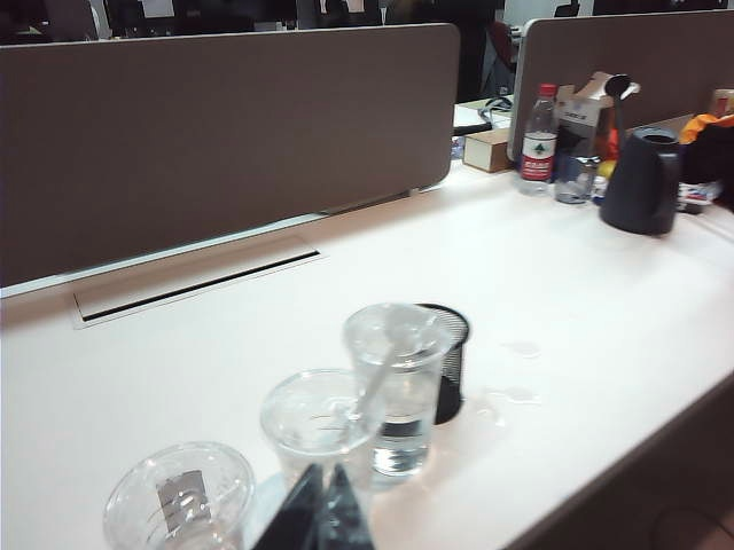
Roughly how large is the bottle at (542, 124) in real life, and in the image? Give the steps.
Actual size ≈ 23.3 cm
Endpoints: (532, 193), (548, 83)
Size in the image = √((548 - 532)² + (193 - 83)²) = 111 px
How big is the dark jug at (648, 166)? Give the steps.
Actual size ≈ 19.6 cm
Endpoints: (632, 232), (658, 129)
Size in the image = √((658 - 632)² + (232 - 129)²) = 106 px
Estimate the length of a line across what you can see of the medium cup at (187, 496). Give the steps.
Actual size ≈ 9.2 cm
Endpoints: (110, 496), (252, 496)
Size in the image = 252 - 110 = 142 px
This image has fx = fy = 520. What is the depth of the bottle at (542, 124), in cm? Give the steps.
Distance = focal length × actual size / size in the image = 520 × 23.3 / 111 = 109.2 cm
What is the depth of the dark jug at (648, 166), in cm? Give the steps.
Distance = focal length × actual size / size in the image = 520 × 19.6 / 106 = 96.2 cm
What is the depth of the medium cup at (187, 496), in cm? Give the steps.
Distance = focal length × actual size / size in the image = 520 × 9.2 / 142 = 33.7 cm
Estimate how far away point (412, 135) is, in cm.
110.1
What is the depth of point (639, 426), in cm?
55.5
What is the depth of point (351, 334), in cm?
45.3
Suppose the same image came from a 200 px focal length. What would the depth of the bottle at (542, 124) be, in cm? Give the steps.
Distance = focal length × actual size / size in the image = 200 × 23.3 / 111 = 42.0 cm
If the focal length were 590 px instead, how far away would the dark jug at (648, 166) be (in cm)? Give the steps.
Distance = focal length × actual size / size in the image = 590 × 19.6 / 106 = 109.1 cm
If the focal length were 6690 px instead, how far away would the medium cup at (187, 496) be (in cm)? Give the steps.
Distance = focal length × actual size / size in the image = 6690 × 9.2 / 142 = 433.4 cm
